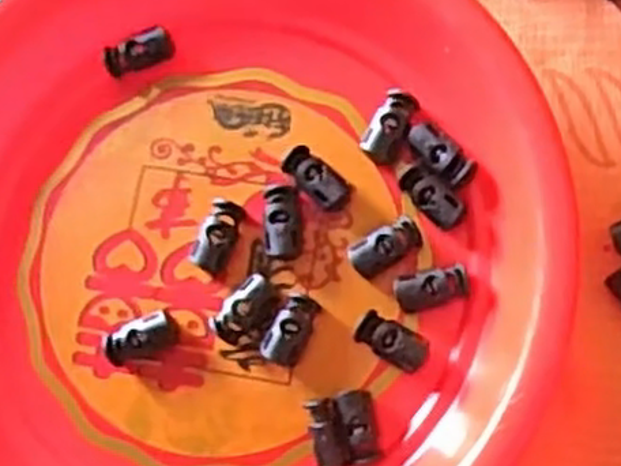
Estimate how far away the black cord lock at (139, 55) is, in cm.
38.5
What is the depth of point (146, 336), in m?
0.359
